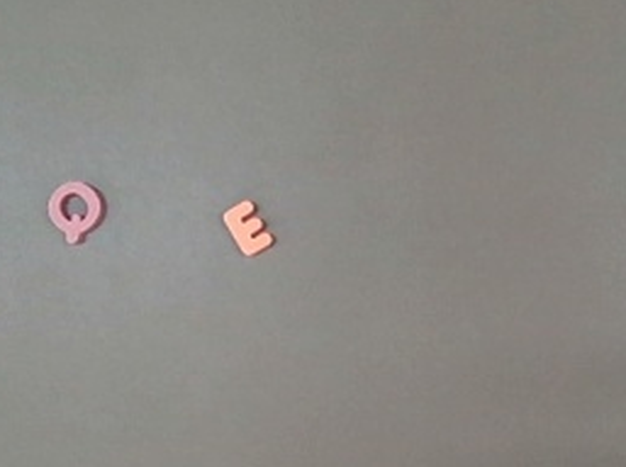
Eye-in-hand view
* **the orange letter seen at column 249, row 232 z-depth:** 60.1 cm
